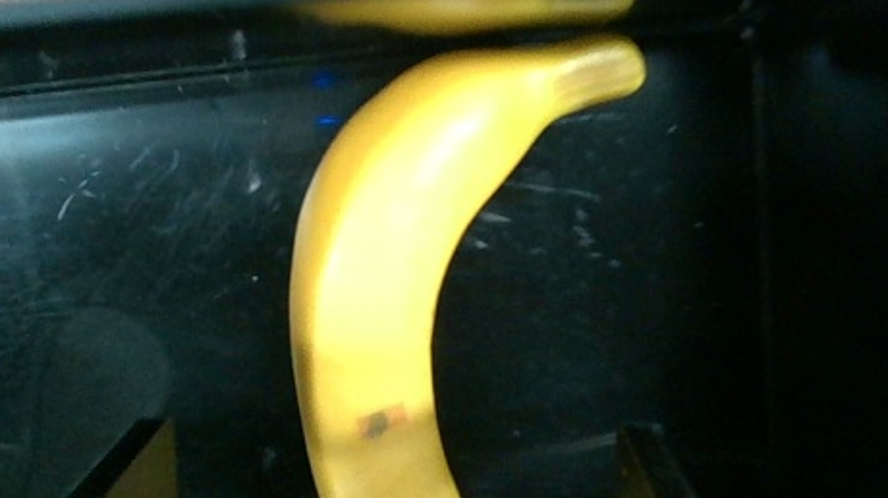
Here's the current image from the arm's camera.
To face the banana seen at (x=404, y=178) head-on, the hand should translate 0.2 centimeters right and 6.2 centimeters up.
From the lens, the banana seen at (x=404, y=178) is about 16.8 centimeters away.
